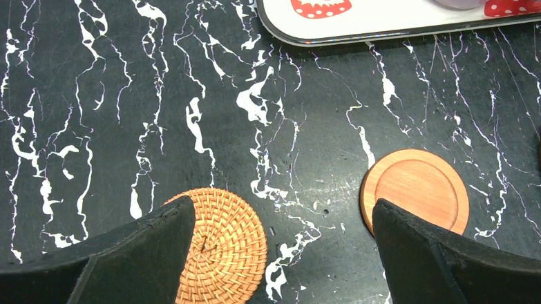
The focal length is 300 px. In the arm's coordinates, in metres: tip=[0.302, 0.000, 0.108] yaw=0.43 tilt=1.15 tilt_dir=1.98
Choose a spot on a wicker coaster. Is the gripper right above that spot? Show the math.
Wicker coaster: pixel (222, 273)
Going straight down, the gripper lands at: (278, 223)
Error right in the picture ≈ -0.041 m
Error up in the picture ≈ -0.039 m
Picture right, in the arm's axes = (cos(yaw), sin(yaw)) = (cos(0.43), sin(0.43)) = (0.909, 0.417)
Picture up, in the arm's axes = (-sin(yaw), cos(yaw)) = (-0.417, 0.909)
Move = error right × picture right + error up × picture up = -0.041 × (0.909, 0.417) + (-0.039) × (-0.417, 0.909) = (-0.021, -0.053) m
Goal = tip + move = (0.302, 0.000) + (-0.021, -0.053) = (0.281, -0.053) m
Length of the move = √((-0.021)² + (-0.053)²) = 0.057 m
Lined up (within 0.02 m)? 0.057 ≥ 0.02, so no
